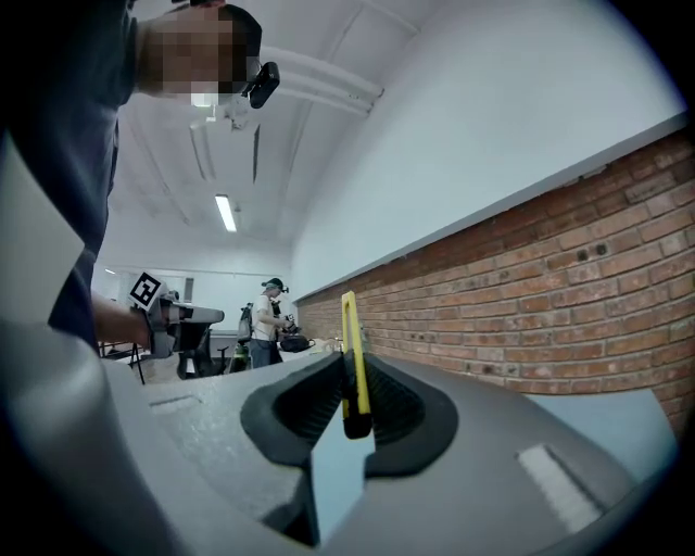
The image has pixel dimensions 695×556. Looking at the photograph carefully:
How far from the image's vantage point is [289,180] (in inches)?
87.11

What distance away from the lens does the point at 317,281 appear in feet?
6.38

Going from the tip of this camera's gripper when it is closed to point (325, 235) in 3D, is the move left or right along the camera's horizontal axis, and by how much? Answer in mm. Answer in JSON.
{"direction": "left", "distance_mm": 279}

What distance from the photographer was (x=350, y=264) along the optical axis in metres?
1.22

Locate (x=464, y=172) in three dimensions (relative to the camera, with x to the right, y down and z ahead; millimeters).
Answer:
(409, -376, 469)

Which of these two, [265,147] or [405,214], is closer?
[405,214]

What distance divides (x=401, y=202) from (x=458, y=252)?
14.44 inches

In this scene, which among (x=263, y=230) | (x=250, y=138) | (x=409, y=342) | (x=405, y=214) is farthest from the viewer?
(x=263, y=230)

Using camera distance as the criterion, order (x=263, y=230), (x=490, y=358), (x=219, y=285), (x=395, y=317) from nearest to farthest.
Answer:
(x=490, y=358) → (x=395, y=317) → (x=219, y=285) → (x=263, y=230)

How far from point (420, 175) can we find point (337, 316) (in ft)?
4.82

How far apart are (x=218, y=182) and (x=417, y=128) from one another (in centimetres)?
233.0

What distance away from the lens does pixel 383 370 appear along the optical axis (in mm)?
81

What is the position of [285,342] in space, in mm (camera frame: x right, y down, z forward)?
(-657, 666, 1510)

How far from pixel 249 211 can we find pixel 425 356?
12.157 feet

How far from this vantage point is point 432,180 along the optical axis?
59.5 centimetres

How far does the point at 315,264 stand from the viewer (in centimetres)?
205.5

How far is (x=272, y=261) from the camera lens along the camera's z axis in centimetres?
391.4

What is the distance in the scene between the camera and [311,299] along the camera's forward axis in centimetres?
271.3

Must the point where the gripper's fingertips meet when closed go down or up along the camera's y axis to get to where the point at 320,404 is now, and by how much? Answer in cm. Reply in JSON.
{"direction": "down", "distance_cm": 2.1}

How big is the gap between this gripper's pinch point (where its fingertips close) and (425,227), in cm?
67.0

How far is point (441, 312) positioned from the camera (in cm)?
69.1

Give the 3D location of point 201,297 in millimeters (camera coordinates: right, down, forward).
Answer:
(-3417, 486, 2988)

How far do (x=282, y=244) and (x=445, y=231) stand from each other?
419.2cm

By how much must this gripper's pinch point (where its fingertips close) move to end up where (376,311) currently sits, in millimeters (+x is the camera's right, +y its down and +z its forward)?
(183, 195, 1023)

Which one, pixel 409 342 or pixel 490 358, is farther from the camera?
pixel 409 342

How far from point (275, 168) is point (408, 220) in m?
2.36
